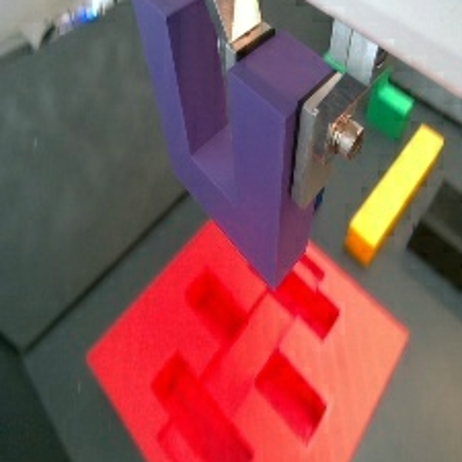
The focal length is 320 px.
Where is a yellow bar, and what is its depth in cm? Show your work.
Pixel: (368, 231)
Edges: (351, 254), (435, 129)
Size in the image = sqrt((435 - 351)**2 + (254 - 129)**2) = 151 px
Real size ~ 20.9 cm
Depth = focal length * real size / size in the image = 320 * 20.9 / 151 = 44.3 cm
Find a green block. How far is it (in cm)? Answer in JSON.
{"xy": [389, 109], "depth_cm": 51.3}
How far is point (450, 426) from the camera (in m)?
0.336
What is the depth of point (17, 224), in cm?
36.0
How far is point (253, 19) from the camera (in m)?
0.131
